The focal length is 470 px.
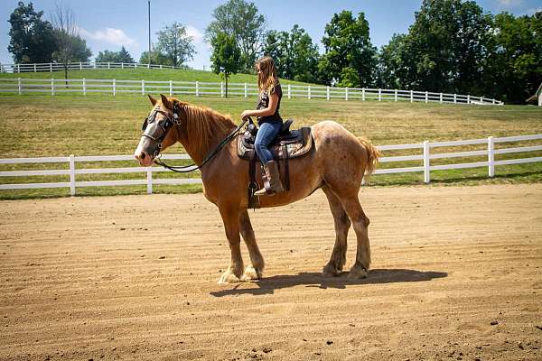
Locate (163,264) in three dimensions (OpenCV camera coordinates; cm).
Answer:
(-175, 137, 759)

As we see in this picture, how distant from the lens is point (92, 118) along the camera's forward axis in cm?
2847

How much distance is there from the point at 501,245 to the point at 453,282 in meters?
2.50

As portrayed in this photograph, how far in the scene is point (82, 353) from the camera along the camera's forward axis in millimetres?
4449

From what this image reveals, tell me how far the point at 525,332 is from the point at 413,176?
15476 mm

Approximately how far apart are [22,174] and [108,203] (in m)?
4.66

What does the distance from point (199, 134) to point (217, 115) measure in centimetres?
44

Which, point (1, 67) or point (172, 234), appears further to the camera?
point (1, 67)

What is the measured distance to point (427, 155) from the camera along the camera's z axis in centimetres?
1841

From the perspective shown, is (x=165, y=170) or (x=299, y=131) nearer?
(x=299, y=131)

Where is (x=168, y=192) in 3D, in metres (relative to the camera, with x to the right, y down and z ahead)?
(-3.78, 0.45, 17.33)

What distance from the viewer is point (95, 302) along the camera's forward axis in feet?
19.1

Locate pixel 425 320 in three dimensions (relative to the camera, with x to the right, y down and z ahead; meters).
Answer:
(1.62, 1.48, 4.95)

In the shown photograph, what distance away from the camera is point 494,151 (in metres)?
19.1

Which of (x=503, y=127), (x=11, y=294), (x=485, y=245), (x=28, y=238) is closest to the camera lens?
(x=11, y=294)

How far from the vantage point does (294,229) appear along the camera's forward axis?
33.8 ft

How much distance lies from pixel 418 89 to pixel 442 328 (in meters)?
68.0

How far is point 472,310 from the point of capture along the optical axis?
5.18 meters

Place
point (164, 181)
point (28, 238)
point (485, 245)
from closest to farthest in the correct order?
1. point (485, 245)
2. point (28, 238)
3. point (164, 181)

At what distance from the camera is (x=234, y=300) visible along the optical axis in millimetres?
5797

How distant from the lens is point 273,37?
7562cm

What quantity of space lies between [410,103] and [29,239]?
1431 inches

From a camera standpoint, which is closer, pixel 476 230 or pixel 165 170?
pixel 476 230
